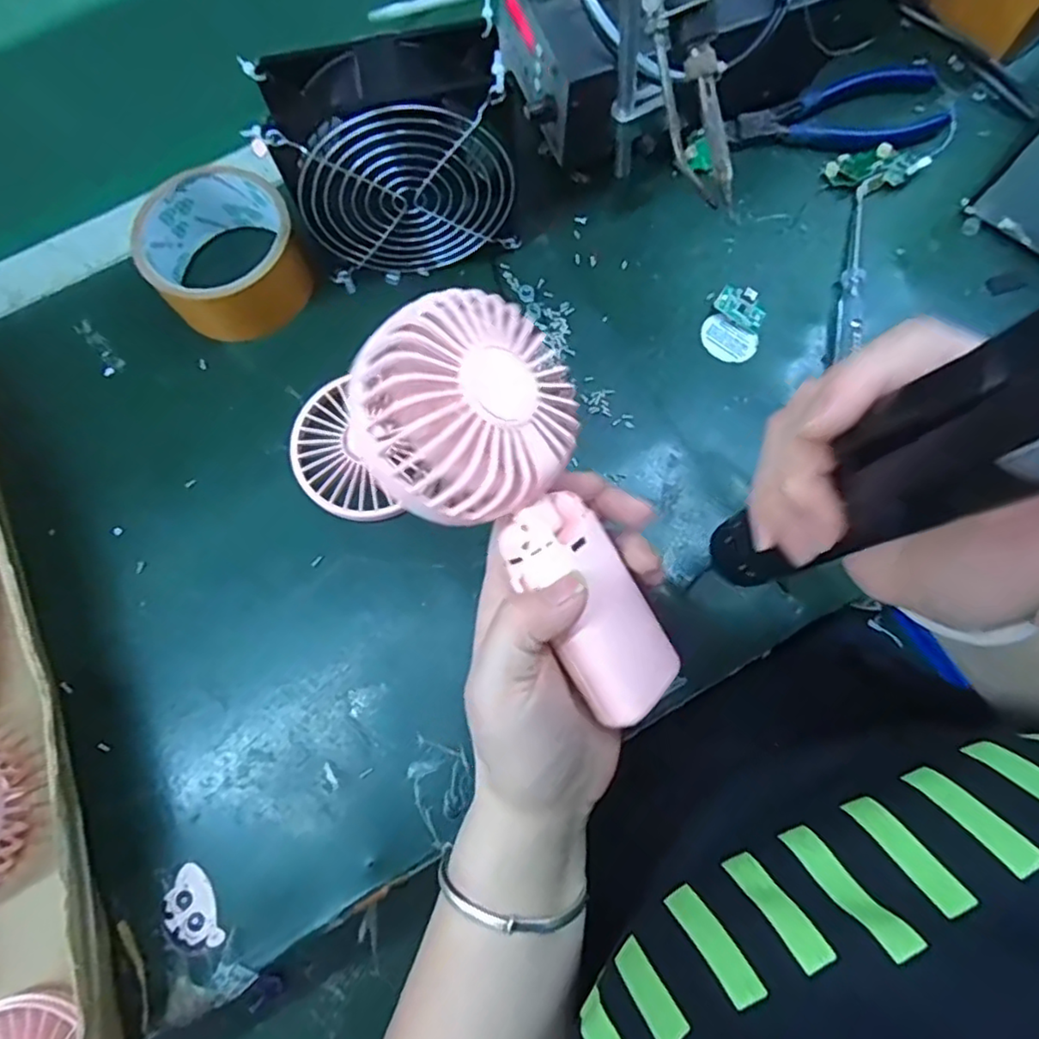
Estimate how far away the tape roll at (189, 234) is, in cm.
38.3
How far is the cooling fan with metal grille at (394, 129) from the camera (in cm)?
35.2
